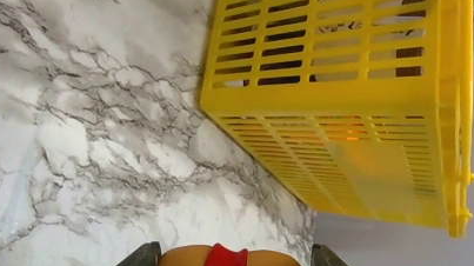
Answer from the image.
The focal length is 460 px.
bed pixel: not in this picture
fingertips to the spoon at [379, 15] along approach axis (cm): not found
side shift to align with the basket at [347, 88] (cm; use signs: + is right): +7.9
